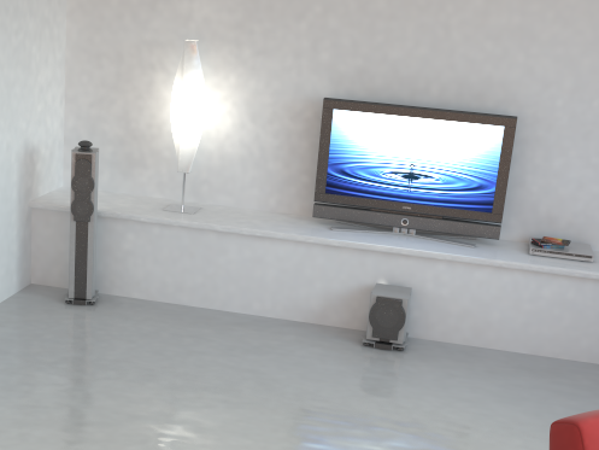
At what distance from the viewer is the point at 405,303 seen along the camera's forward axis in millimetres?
7250

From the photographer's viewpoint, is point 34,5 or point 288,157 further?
point 288,157

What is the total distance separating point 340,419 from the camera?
6090 mm

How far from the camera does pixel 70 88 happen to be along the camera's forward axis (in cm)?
833

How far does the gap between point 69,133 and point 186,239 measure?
1.43 m

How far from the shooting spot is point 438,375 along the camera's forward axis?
22.7 feet

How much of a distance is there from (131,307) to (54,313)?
58 cm

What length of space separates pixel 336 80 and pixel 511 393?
2661mm

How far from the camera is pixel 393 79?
788cm

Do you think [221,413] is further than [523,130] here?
No

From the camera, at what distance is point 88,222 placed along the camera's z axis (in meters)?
7.56

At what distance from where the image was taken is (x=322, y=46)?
7.92m

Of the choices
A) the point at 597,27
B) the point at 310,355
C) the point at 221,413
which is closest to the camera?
the point at 221,413

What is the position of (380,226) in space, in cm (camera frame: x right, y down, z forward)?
(60, 1, 806)

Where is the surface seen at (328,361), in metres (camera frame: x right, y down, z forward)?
(0.19, 0.90, 7.00)

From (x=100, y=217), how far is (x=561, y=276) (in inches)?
130

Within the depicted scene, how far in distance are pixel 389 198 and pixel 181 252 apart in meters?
1.57

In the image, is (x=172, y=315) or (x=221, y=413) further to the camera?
(x=172, y=315)

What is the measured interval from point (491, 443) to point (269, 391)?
134cm

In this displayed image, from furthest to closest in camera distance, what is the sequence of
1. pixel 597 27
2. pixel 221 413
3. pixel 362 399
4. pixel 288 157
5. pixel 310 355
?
pixel 288 157, pixel 597 27, pixel 310 355, pixel 362 399, pixel 221 413

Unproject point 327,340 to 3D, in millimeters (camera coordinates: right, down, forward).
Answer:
(192, 803, 7399)

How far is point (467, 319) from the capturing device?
7529 millimetres

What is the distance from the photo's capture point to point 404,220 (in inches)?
308
